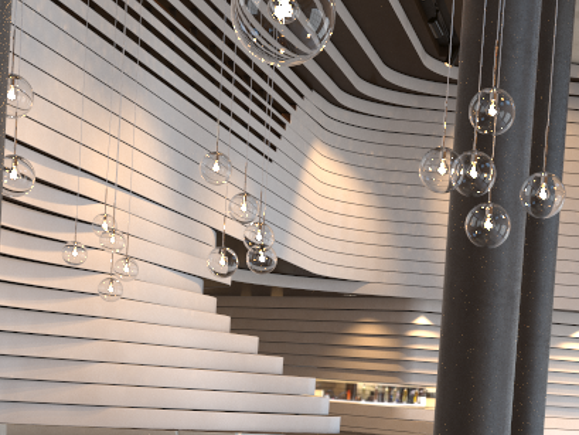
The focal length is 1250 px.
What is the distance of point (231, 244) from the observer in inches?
574

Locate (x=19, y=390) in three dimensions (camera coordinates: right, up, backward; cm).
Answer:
(-213, -137, -1005)

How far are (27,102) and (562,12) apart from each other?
6358 millimetres

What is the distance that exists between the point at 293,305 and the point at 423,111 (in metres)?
3.76

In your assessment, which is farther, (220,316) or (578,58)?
(578,58)

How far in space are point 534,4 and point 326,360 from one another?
549 inches

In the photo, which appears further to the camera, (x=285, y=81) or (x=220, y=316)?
(x=285, y=81)

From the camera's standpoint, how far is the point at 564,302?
18071mm

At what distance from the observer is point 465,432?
19.0 feet

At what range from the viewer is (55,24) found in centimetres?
946

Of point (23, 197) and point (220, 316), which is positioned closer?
point (23, 197)

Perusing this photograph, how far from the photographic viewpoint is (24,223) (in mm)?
9481

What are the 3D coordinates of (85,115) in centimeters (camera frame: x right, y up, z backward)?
(-152, 73, -995)

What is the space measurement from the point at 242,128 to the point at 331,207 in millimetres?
4137

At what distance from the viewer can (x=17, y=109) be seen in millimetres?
5089

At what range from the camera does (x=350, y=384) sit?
19835 millimetres

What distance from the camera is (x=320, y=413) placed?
1203cm

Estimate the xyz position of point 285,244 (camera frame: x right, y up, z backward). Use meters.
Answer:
(-0.05, -0.34, -15.86)

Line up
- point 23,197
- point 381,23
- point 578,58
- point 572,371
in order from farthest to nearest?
1. point 572,371
2. point 578,58
3. point 381,23
4. point 23,197

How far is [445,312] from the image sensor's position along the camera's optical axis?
5.97 metres

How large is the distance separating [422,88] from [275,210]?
3939 mm

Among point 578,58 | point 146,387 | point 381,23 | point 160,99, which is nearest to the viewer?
point 146,387

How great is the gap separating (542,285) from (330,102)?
8053 millimetres
